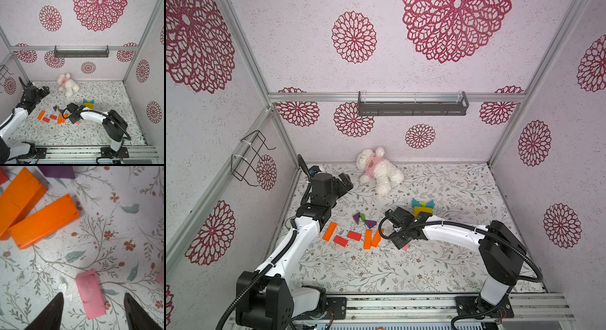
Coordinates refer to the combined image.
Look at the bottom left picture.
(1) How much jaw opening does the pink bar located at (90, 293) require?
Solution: Around 29 mm.
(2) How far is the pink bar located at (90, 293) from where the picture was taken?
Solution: Around 128 mm.
